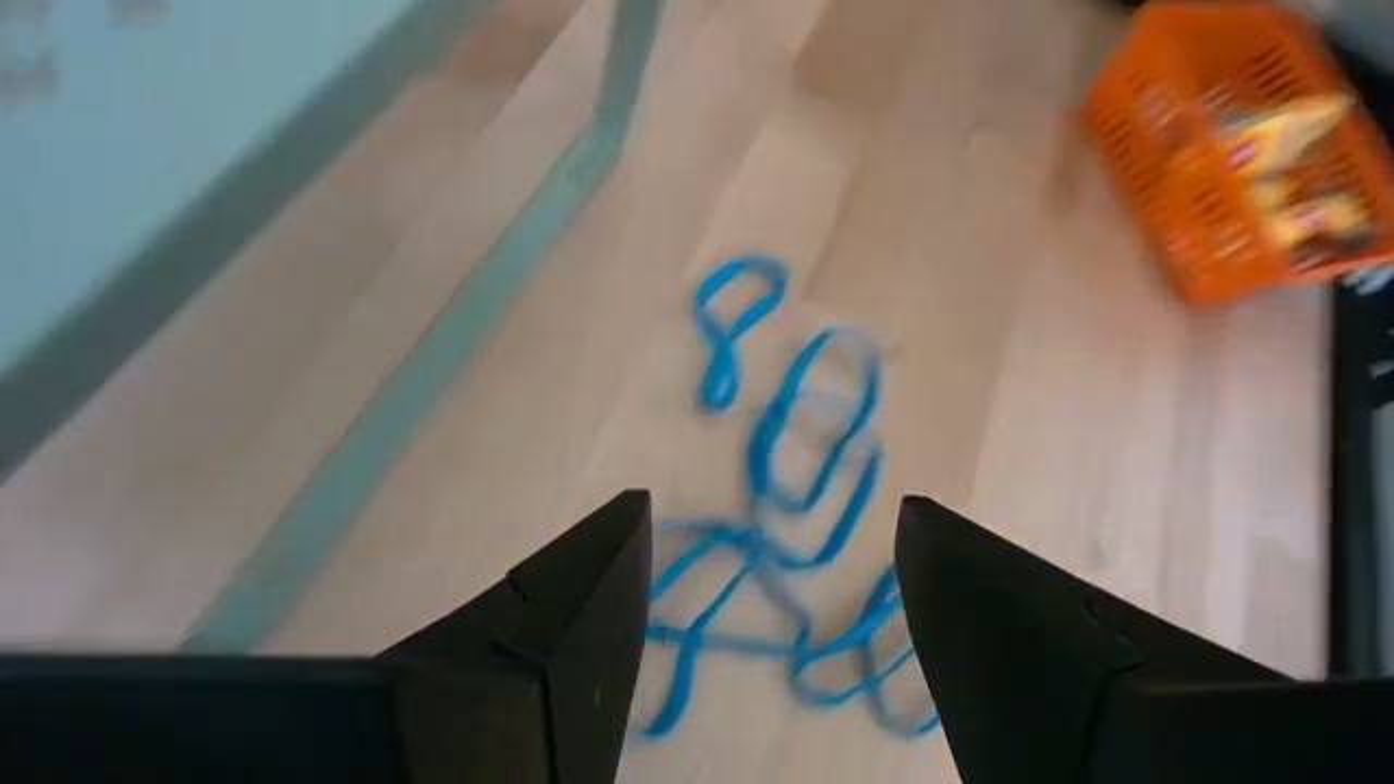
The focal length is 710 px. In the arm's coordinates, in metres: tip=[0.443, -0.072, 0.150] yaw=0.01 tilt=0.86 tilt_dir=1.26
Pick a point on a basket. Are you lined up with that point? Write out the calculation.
Basket: at (1212, 57)
Where the gripper would land, going straight down: (588, 640)
Offset right in the image ~ 0.299 m
Offset up in the image ~ 0.299 m
Image right, in the arm's axes = (cos(yaw), sin(yaw)) = (cos(0.01), sin(0.01)) = (1.000, 0.010)
Image up, in the arm's axes = (-sin(yaw), cos(yaw)) = (-0.010, 1.000)
Move = offset right * image right + offset up * image up = 0.299 * (1.000, 0.010) + 0.299 * (-0.010, 1.000) = (0.296, 0.302) m
Goal = tip + move = (0.443, -0.072) + (0.296, 0.302) = (0.739, 0.230) m
Length of the move = sqrt(0.296**2 + 0.302**2) = 0.423 m
Lined up (within 0.02 m)? 0.423 >= 0.02, so no
